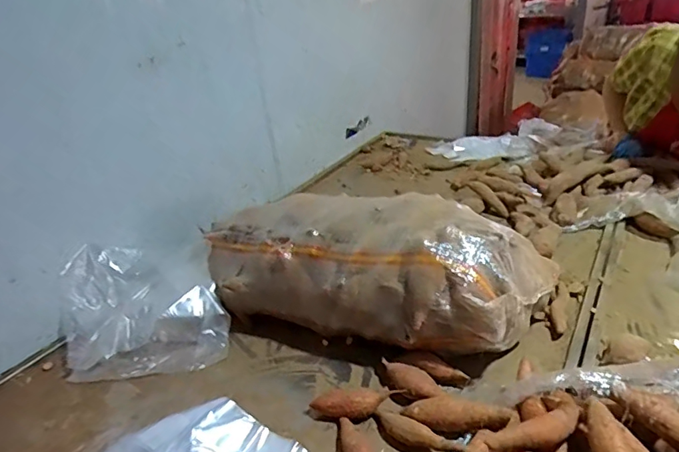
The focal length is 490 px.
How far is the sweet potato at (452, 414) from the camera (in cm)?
75.2
